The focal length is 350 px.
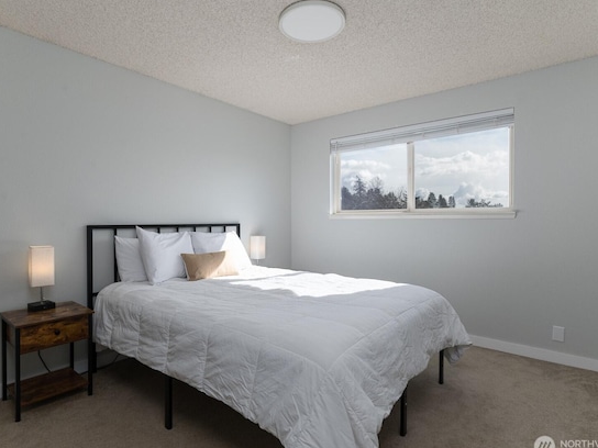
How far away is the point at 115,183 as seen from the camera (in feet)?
9.60

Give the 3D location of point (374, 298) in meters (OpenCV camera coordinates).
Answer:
(0.46, 0.46, 2.20)

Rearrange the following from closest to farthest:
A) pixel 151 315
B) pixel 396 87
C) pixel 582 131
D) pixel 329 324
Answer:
pixel 329 324
pixel 151 315
pixel 582 131
pixel 396 87

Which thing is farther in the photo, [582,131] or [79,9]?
[582,131]

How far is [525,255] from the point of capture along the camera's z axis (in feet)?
10.6

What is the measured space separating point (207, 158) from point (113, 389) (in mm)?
2301

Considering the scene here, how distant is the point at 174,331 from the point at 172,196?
174 centimetres

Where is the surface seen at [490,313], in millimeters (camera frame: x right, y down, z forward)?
(1809, 851, 3401)

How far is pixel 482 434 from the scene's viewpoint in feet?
6.60

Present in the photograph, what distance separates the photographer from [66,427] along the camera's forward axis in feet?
6.44

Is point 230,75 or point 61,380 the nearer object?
point 61,380

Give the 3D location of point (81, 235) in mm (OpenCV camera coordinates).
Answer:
(-1727, 92, 2706)

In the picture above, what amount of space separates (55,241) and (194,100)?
6.18ft

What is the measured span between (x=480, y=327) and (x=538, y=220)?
1.13 meters

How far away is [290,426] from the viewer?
137 centimetres

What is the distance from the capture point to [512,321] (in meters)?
3.29

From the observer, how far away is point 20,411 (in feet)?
6.67

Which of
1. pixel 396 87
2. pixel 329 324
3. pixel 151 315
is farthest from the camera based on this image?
pixel 396 87

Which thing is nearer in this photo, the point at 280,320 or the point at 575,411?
the point at 280,320

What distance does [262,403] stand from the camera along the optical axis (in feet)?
4.87

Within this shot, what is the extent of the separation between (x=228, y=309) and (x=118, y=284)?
117 cm

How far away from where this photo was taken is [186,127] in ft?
11.5

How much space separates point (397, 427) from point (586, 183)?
2.50 metres
